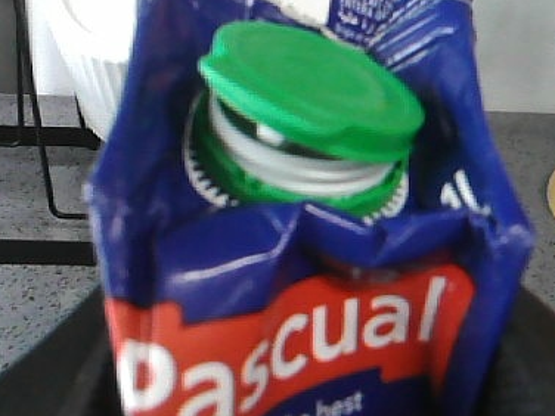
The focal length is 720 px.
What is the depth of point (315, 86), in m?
0.083
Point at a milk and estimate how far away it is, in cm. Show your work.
Location: (301, 285)
Edges: (89, 215), (524, 215)
Apparent span = 524 - 89 = 435 px
Actual span ≈ 4.5 cm
Distance = focal length * actual span / apparent span = 720 * 4.5 / 435 = 7.4 cm
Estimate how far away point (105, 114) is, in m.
0.311
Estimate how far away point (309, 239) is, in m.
0.075
